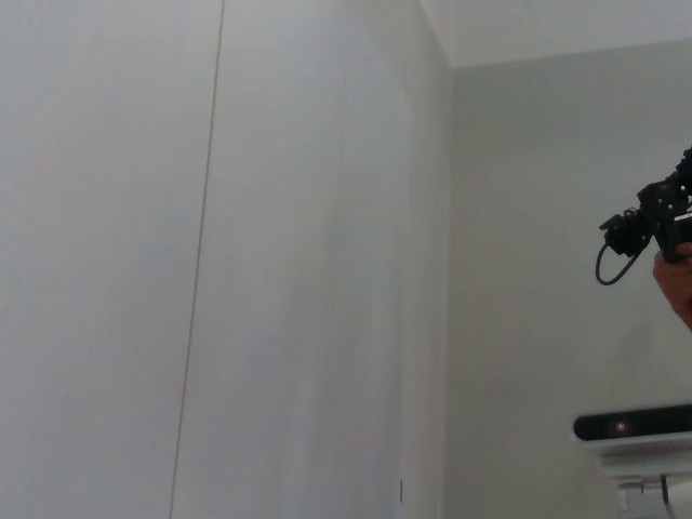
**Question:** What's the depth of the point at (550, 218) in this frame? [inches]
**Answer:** About 66.6 in.

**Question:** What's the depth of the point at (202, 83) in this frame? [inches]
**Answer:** About 28.1 in.

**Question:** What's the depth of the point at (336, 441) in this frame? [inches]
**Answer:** About 40.0 in.

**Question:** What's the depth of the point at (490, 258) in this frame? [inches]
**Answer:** About 68.1 in.

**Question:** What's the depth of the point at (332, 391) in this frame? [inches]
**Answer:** About 39.5 in.

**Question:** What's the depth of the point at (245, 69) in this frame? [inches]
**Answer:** About 31.4 in.

